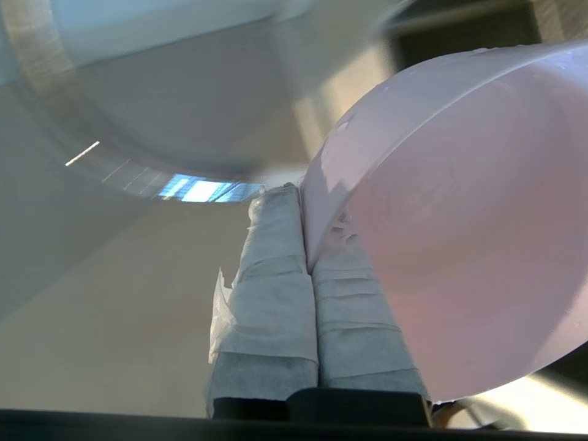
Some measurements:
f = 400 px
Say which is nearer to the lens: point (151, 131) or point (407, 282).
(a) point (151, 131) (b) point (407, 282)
(b)
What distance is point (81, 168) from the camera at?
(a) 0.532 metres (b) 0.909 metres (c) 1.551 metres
(a)
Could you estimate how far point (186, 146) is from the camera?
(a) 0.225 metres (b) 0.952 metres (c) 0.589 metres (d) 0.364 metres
(c)
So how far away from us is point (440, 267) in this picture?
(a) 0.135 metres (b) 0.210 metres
(b)
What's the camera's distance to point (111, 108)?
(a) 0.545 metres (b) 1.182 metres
(a)
